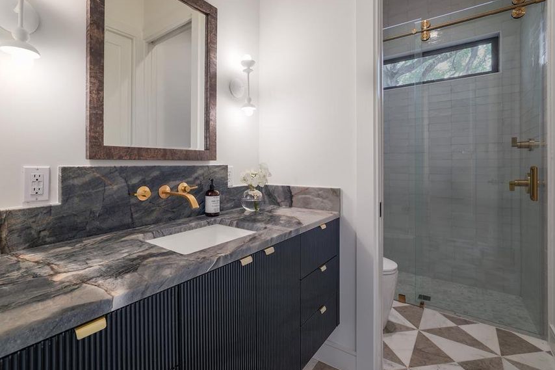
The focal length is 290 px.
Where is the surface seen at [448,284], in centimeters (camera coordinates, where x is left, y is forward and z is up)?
(-149, 252, -86)

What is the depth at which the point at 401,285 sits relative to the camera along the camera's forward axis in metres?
2.58

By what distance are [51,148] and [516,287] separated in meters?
3.13

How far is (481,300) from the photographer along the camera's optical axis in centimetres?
231

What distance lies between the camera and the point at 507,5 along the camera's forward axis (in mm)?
2211

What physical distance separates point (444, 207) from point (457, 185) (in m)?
0.22

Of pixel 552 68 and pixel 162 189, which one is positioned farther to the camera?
pixel 552 68

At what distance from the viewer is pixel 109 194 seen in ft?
3.70

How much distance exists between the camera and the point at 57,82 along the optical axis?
997 millimetres

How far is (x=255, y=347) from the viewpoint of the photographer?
40.4 inches

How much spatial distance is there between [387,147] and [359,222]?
1.47 meters

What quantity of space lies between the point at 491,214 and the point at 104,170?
2.81m

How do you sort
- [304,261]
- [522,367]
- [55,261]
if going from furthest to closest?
[522,367] → [304,261] → [55,261]

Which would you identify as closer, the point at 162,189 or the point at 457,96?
the point at 162,189

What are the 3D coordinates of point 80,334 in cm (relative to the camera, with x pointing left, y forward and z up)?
(38, 55, -29)

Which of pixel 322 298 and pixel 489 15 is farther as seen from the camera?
pixel 489 15

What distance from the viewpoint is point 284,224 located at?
1.29 meters

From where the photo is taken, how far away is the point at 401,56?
8.66 ft

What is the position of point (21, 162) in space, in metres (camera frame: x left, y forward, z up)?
(0.84, 0.92, 0.07)

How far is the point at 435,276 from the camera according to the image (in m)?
2.56

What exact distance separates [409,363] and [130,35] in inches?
88.2

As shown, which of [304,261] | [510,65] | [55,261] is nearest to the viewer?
[55,261]

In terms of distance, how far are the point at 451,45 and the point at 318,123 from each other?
66.6 inches
